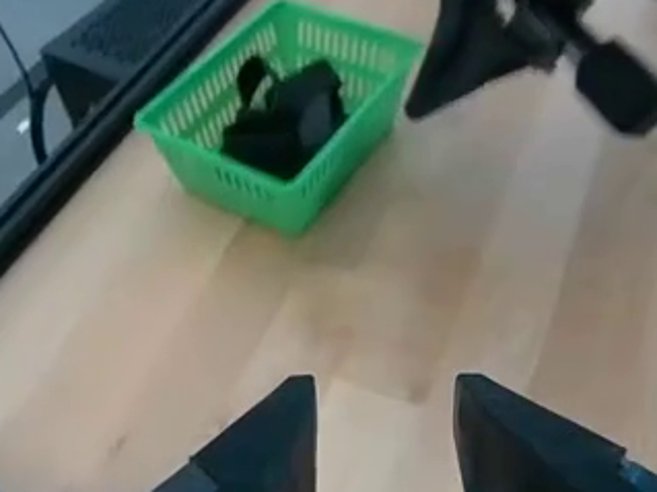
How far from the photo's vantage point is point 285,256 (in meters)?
0.389

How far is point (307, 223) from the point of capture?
1.307ft

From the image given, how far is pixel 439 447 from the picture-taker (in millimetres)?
313

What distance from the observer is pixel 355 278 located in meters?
0.378

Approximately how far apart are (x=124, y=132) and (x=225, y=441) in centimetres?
41.6

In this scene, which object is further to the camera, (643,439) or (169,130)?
(169,130)

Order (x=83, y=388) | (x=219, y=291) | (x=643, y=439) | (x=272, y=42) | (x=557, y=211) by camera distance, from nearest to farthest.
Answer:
1. (x=643, y=439)
2. (x=83, y=388)
3. (x=219, y=291)
4. (x=557, y=211)
5. (x=272, y=42)

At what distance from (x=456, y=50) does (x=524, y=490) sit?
1.021 ft

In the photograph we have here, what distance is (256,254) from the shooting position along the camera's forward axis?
391 millimetres

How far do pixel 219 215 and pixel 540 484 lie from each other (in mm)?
353

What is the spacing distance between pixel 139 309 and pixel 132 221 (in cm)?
6.7

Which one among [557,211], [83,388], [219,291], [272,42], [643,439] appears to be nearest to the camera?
[643,439]

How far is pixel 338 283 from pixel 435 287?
54 mm

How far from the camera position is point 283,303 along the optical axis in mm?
368

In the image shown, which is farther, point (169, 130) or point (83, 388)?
point (169, 130)

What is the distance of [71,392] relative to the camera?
0.337m

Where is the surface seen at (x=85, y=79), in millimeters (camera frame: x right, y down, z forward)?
(-386, -263, 1076)

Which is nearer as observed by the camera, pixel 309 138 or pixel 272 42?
pixel 309 138

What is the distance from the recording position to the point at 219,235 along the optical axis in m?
0.401

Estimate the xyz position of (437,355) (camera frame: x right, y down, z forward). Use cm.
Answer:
(5.7, 5.7, 34.5)

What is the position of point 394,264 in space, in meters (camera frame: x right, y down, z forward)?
(0.037, 0.011, 0.384)

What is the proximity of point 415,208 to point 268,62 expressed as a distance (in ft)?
0.522

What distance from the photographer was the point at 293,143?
425 mm
